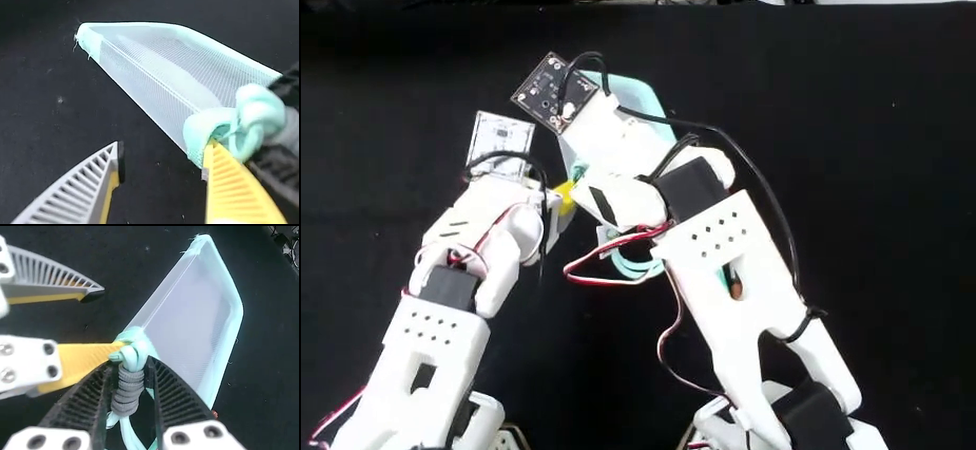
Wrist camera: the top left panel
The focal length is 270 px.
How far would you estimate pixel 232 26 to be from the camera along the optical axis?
32.8 cm

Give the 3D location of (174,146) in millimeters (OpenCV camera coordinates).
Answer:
(23, 31, 251)

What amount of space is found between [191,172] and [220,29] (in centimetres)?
17.9

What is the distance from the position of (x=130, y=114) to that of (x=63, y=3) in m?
0.182

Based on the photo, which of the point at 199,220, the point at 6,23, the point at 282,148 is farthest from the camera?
the point at 6,23

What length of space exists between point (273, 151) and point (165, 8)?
0.292m

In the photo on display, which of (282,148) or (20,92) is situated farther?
(20,92)

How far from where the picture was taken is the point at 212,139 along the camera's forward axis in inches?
4.57

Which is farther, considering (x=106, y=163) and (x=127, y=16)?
(x=127, y=16)

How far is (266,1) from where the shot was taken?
35.1cm

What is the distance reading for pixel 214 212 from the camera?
0.080m

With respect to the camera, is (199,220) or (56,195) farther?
(199,220)

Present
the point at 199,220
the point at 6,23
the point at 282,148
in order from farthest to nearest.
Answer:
the point at 6,23, the point at 199,220, the point at 282,148

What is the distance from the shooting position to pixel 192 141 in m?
0.124

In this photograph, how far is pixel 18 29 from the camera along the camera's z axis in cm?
31.7

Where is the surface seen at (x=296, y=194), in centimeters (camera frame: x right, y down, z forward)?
(3.6, 2.0, 6.9)

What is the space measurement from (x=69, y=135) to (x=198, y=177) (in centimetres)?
12.3

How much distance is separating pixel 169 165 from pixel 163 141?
2.3 cm

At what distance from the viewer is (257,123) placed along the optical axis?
0.085m

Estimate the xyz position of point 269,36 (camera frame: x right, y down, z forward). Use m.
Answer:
(0.138, -0.087, 0.321)

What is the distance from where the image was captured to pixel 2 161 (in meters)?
0.240

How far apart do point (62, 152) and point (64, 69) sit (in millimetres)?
95

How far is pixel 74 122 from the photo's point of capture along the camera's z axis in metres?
0.260
